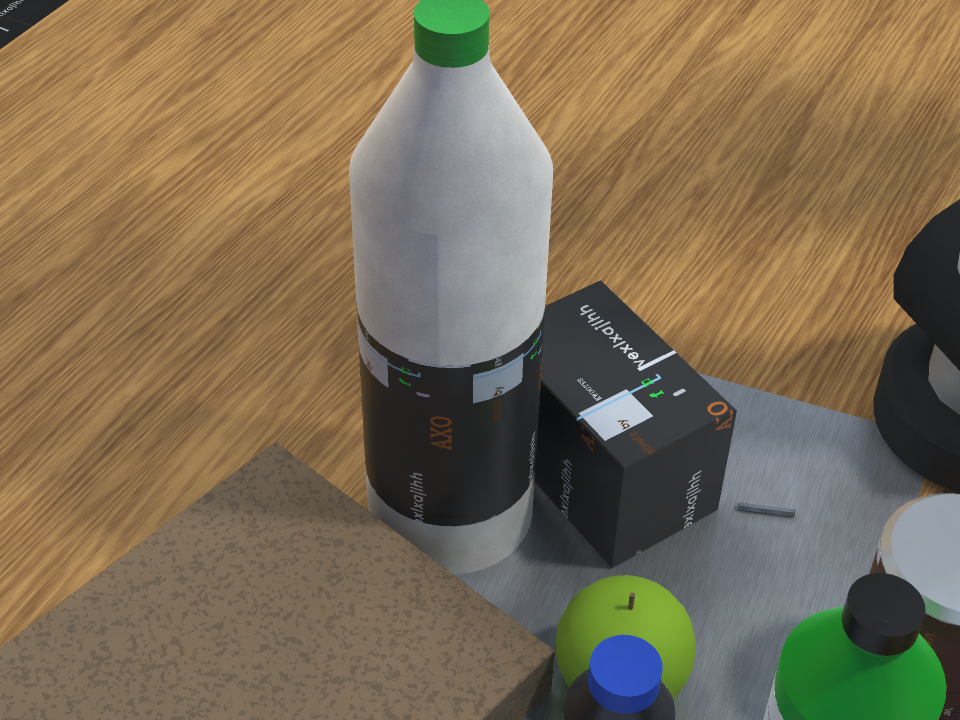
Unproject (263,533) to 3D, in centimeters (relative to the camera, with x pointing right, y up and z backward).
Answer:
(-10.8, -8.6, -79.7)

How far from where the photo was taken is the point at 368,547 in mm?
791

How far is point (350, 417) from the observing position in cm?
90.1

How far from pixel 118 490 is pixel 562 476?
23.9 cm

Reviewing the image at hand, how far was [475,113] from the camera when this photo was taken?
2.119 ft

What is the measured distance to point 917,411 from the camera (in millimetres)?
863

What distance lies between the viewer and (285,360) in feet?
3.06

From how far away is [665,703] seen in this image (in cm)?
67.4

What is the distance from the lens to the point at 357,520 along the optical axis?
803 mm

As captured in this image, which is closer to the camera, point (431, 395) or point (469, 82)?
point (469, 82)

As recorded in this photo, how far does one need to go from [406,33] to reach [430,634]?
0.55 m

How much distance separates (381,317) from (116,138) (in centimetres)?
43.5

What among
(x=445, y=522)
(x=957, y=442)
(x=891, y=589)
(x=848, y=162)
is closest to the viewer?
(x=891, y=589)

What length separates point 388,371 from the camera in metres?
0.73

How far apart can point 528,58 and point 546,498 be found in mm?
405

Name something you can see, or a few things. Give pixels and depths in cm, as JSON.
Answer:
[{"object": "bottle", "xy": [451, 296], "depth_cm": 68.4}]

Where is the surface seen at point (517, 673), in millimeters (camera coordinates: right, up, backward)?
(17, -145, -742)

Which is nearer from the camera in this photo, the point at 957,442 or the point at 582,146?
the point at 957,442
